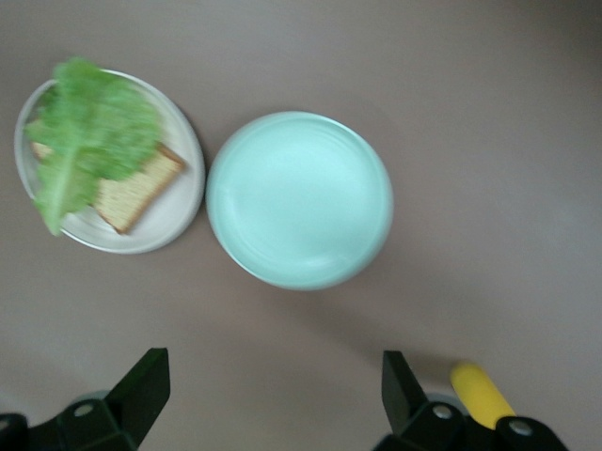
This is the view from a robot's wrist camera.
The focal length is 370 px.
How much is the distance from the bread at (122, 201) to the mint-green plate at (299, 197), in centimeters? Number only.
19.8

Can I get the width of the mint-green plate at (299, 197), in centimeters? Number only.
20.8

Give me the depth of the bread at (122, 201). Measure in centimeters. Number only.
40.4

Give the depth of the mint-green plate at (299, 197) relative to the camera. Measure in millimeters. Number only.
420

